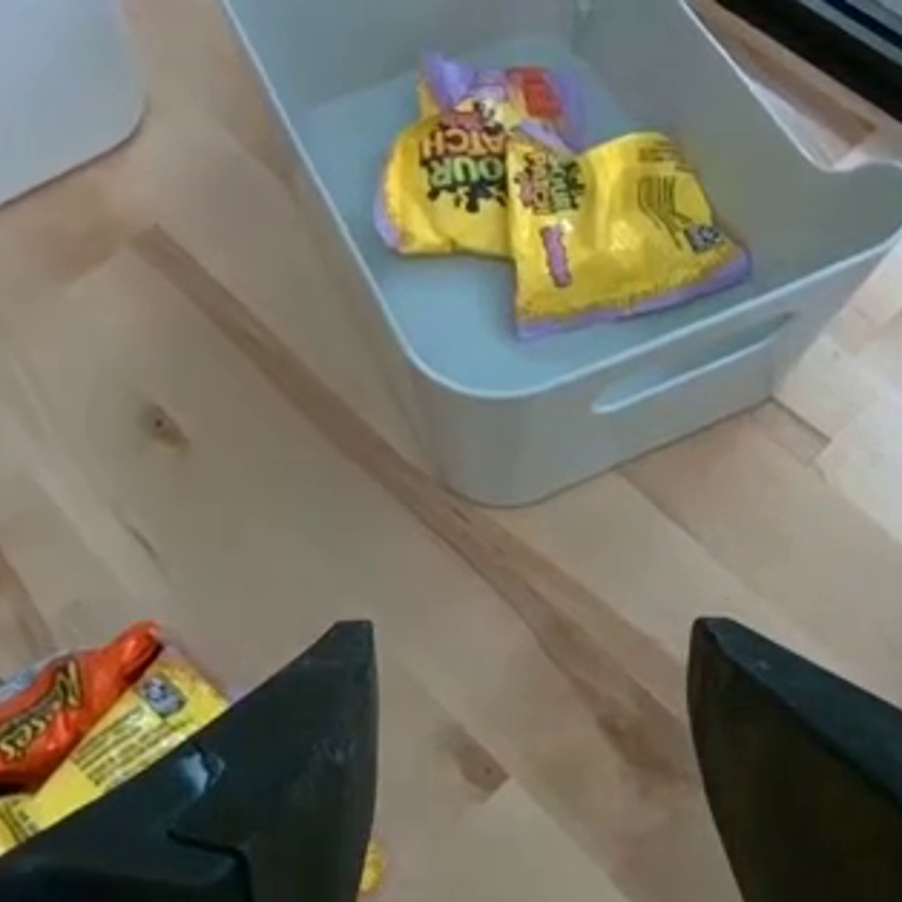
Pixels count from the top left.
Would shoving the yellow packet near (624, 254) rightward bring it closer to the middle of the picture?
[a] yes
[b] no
b
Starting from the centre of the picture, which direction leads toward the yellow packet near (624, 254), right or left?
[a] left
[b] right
b
